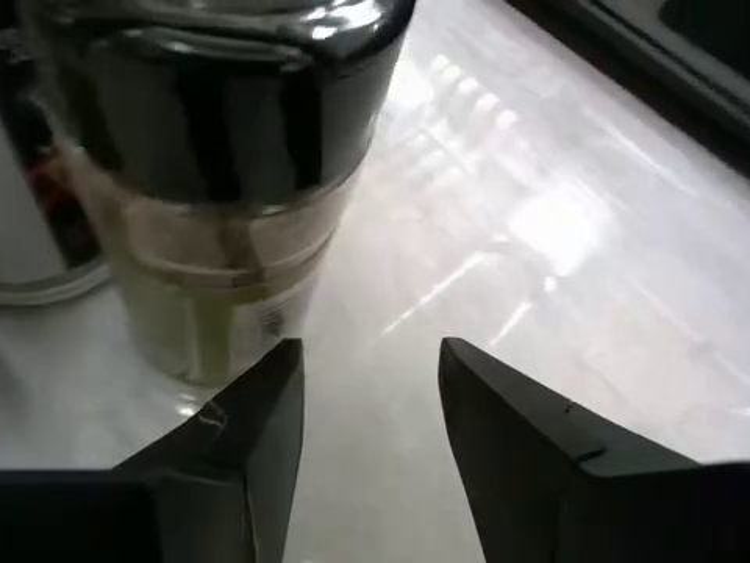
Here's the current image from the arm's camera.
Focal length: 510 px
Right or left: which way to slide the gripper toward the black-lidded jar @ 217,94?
left
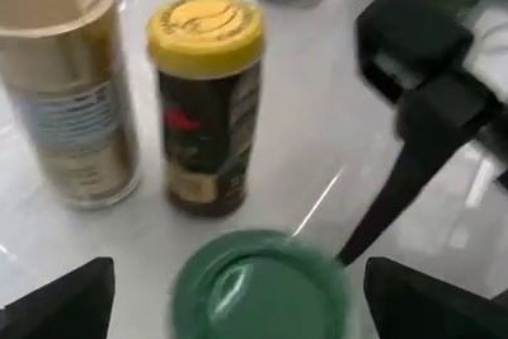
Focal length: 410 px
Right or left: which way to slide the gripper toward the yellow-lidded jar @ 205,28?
left
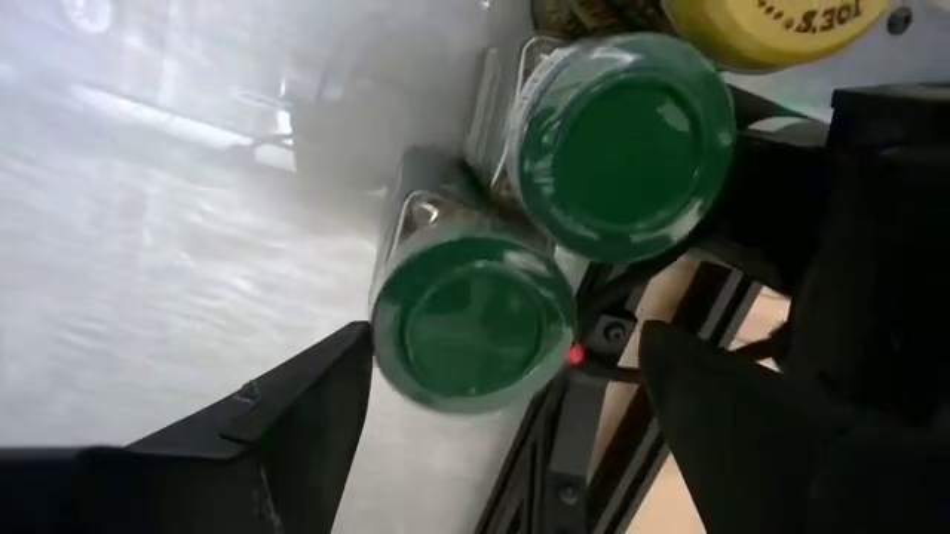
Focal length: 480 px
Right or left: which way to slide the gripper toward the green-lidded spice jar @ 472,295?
left
